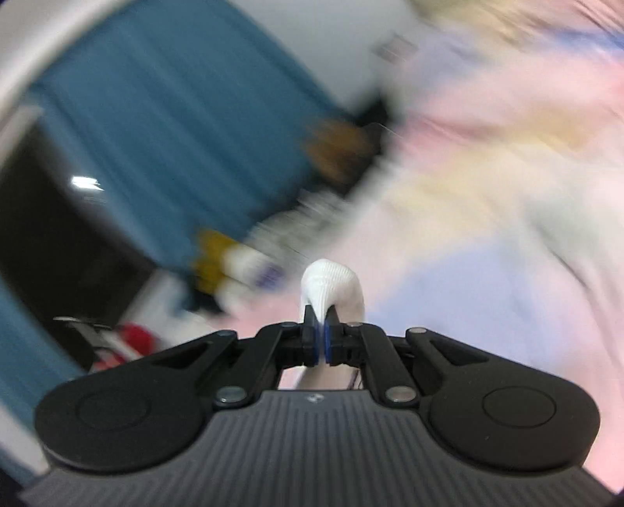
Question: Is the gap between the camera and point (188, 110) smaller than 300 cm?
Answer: Yes

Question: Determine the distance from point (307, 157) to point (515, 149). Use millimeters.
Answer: 1492 mm

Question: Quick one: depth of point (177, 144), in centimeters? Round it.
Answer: 159 cm

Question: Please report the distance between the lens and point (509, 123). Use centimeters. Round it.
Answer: 46 cm

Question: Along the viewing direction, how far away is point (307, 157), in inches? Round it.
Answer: 71 in

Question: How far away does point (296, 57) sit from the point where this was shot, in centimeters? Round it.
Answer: 181 cm

